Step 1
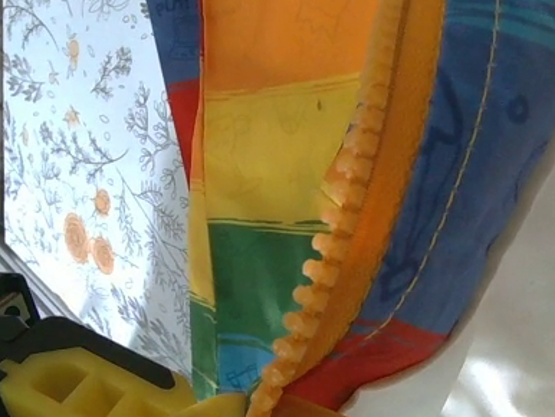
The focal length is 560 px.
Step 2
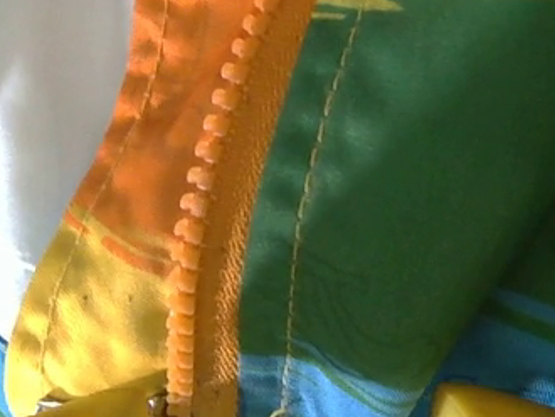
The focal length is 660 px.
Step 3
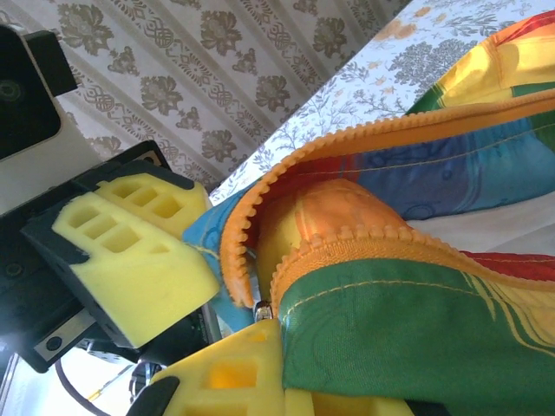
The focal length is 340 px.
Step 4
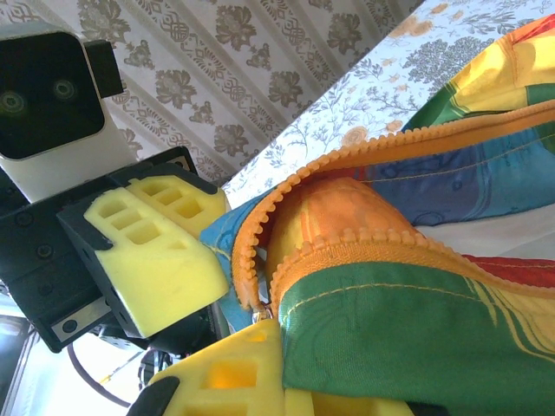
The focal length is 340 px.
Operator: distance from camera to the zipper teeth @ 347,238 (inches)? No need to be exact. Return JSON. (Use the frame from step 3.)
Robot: {"answer_in": 3}
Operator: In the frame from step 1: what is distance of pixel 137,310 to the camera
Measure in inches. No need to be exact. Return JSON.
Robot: {"answer_in": 15}
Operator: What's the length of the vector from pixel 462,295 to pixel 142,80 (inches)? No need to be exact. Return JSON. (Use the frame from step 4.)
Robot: {"answer_in": 23}
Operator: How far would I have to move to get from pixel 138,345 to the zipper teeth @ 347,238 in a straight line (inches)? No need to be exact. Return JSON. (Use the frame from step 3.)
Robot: {"answer_in": 3}
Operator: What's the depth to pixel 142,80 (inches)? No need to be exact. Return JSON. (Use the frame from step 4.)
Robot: {"answer_in": 22}
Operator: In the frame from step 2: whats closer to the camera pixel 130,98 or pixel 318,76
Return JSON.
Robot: {"answer": "pixel 318,76"}
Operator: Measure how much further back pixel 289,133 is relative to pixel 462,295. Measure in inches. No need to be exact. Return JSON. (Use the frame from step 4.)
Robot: {"answer_in": 19}
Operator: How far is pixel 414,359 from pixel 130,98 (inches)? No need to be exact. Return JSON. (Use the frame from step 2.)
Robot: {"answer_in": 2}
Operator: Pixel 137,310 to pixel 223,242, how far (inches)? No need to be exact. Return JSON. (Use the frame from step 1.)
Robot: {"answer_in": 6}
